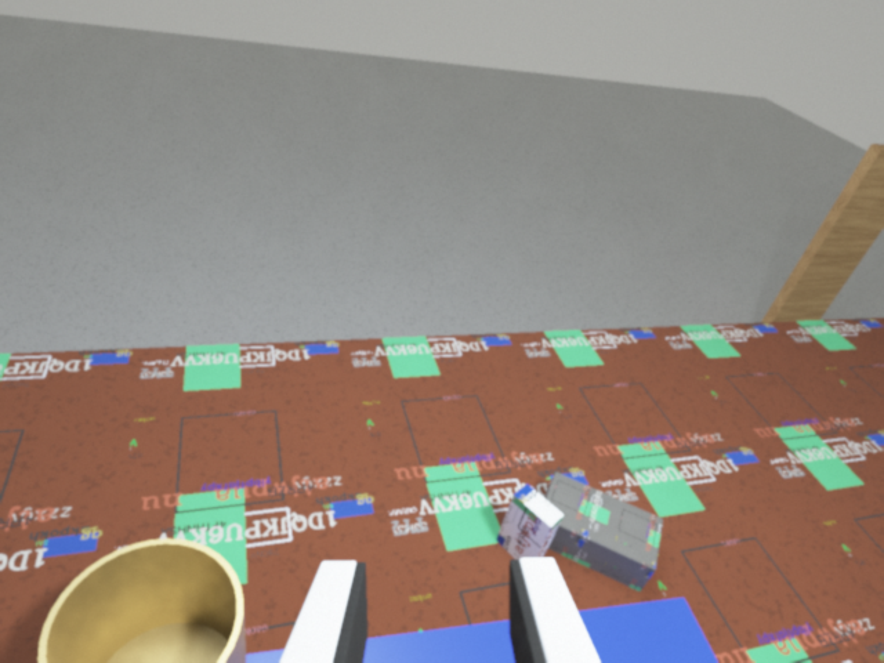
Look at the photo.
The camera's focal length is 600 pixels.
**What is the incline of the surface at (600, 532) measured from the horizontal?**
0 deg

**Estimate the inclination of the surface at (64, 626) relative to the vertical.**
0 deg

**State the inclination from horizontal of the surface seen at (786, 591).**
0 deg

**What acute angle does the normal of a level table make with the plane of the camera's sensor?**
37 deg

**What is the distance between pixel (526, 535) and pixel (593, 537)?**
5 centimetres

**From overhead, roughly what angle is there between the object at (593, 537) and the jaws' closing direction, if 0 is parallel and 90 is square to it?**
24 deg

